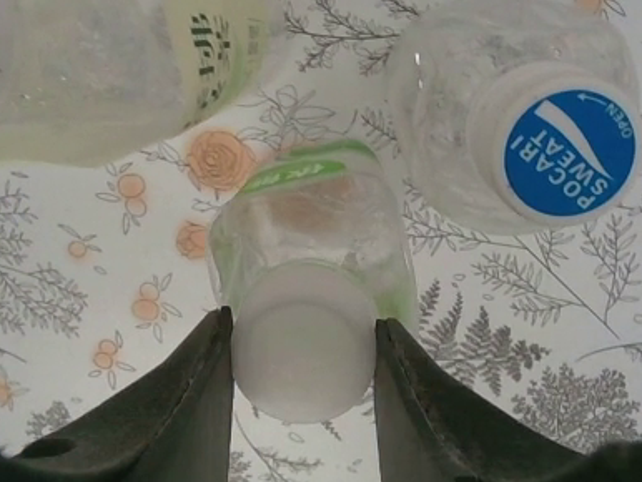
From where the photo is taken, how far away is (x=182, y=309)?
31.5 centimetres

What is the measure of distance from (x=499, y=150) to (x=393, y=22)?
0.16 metres

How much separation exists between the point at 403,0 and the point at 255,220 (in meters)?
0.13

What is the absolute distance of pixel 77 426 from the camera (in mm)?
81

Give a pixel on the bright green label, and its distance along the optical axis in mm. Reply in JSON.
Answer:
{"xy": [315, 168], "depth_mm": 194}

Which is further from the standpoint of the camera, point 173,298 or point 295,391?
point 173,298

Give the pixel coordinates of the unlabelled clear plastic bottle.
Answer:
(444, 63)

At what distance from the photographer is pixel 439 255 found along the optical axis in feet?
0.98

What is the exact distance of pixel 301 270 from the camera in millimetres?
147

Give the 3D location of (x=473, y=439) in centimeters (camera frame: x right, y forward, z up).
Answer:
(1.8, 7.8, -2.4)

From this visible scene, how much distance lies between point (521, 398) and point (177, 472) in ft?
0.89

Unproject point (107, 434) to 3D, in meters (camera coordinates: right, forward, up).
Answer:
(-0.026, 0.078, -0.023)

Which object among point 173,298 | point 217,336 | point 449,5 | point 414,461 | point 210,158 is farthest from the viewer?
point 173,298

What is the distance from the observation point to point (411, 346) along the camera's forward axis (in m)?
0.12

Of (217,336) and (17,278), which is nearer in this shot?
(217,336)

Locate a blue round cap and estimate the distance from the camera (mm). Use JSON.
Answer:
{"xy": [569, 155], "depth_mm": 124}

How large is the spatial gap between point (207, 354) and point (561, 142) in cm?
7.6

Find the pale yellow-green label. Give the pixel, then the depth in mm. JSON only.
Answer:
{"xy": [202, 10], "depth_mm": 128}

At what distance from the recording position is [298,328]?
5.53 inches

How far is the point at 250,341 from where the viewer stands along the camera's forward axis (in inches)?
5.52

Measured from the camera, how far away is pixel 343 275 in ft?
0.49
